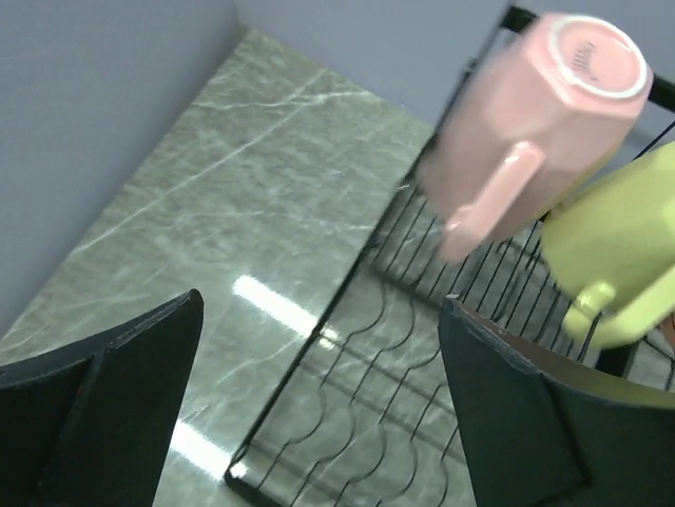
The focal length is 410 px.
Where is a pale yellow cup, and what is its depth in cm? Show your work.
Location: (608, 240)
Edge pixels: (608, 175), (608, 346)
Apparent span = 346 − 175 = 171 px
Physical span ≈ 9.4 cm
Depth = focal length × physical span / apparent span = 410 × 9.4 / 171 = 22.5 cm
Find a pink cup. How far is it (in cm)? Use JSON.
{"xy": [550, 110], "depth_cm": 17.6}
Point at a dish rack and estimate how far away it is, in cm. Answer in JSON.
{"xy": [354, 430], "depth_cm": 43.5}
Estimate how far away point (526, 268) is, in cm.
48.2
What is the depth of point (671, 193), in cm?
18.8
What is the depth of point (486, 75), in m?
0.20
